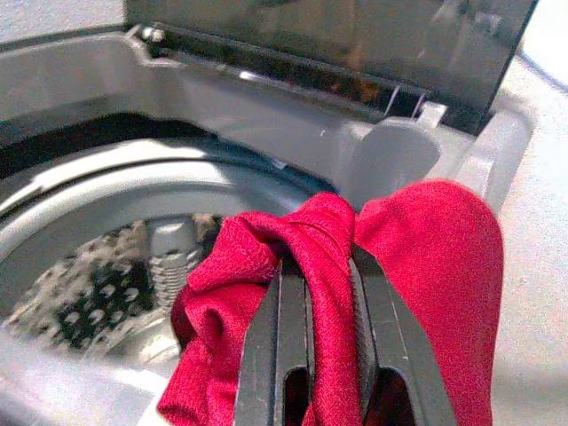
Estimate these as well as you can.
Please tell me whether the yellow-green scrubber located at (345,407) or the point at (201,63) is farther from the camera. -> not visible
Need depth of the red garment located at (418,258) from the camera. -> around 10.8 cm
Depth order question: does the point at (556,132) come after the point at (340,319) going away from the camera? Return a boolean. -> true
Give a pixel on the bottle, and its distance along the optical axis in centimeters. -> not visible
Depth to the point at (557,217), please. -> around 38.7 cm
